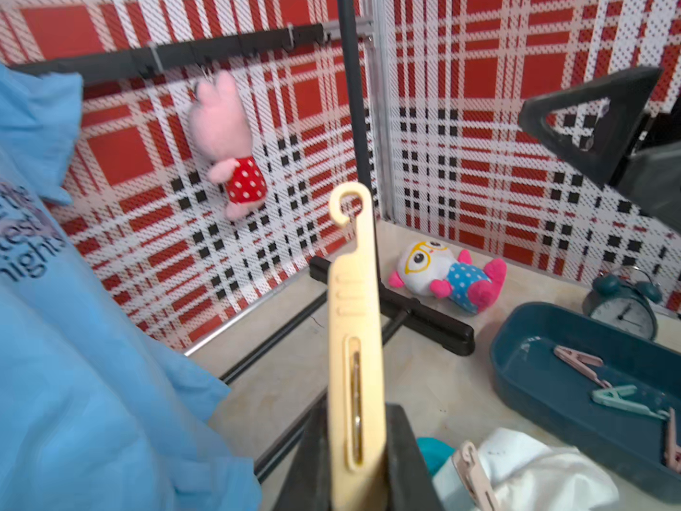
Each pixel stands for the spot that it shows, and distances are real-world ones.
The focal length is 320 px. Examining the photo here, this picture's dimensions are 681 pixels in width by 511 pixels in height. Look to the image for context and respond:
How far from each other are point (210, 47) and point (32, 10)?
0.195 m

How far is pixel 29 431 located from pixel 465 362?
497 millimetres

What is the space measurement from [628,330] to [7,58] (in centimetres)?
88.3

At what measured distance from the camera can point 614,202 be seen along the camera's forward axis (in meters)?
0.560

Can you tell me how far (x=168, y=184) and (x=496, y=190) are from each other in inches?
26.07

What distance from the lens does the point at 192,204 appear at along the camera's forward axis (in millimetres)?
596

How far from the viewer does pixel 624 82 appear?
17.3 centimetres

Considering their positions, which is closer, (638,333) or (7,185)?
(7,185)

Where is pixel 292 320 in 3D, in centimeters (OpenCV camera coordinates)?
(-8.7, 11.1, 61.1)

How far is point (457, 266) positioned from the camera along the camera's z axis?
59.4cm

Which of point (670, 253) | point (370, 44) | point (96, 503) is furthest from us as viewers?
point (370, 44)

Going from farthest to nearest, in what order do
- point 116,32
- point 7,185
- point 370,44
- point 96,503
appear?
point 370,44, point 116,32, point 7,185, point 96,503

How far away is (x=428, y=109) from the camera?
0.735m

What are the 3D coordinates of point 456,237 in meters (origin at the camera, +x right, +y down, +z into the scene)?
(0.312, -0.046, 0.851)

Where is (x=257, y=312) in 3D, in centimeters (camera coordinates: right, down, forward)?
(-17.0, 10.9, 68.9)

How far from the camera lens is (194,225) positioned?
0.614m

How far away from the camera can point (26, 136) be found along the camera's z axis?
35.4 centimetres

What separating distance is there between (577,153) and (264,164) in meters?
0.576

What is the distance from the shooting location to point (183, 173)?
0.566m

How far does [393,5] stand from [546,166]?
45.8 centimetres

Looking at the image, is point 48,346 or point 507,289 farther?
point 507,289

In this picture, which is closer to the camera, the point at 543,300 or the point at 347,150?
the point at 543,300

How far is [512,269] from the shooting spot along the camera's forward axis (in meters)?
0.663
